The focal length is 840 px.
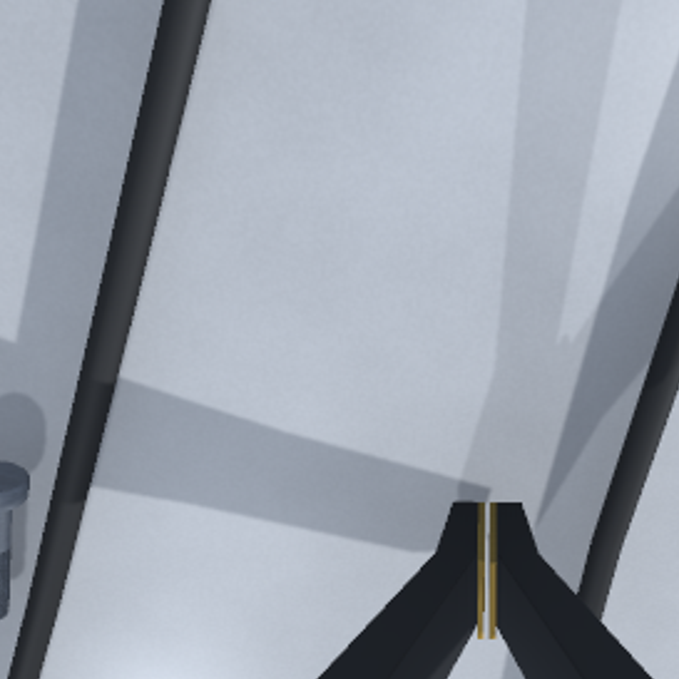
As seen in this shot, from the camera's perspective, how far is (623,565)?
144mm

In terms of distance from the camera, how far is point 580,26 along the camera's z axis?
0.110 m

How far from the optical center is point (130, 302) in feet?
0.416

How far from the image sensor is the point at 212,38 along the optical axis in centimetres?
11.5
